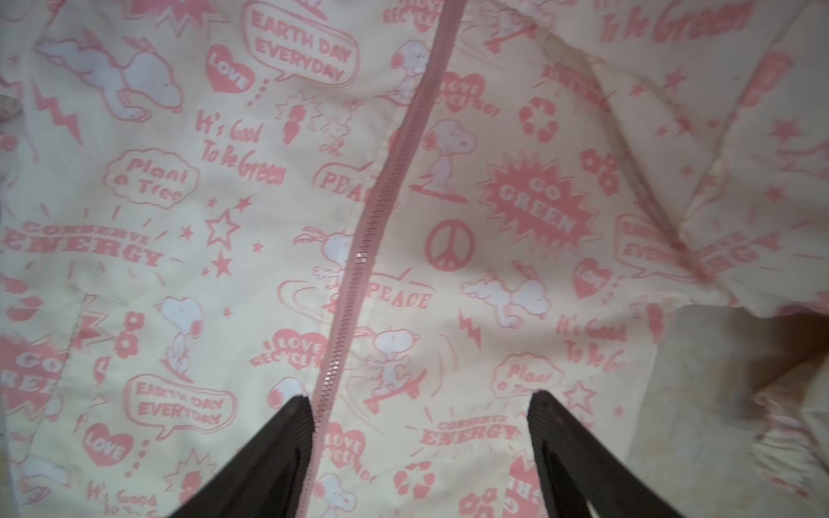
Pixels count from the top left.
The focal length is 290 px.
**Question:** Find the gripper displacement, left-right and up-down in the camera view, that aligns it with the pink zipper at 395,168. Answer in cm. A rough figure will do.
**Answer:** left by 2, up by 5

**Question:** How far does the arm still need to advance before the fingertips are even with the pink zipper at 395,168 (cm)? A rough figure will do. Digits only.
**Answer:** 14

